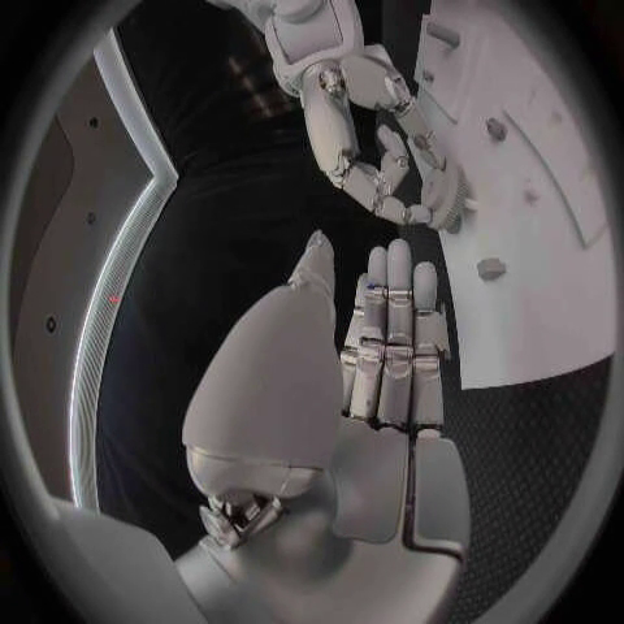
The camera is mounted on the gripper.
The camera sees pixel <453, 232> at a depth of seven inches.
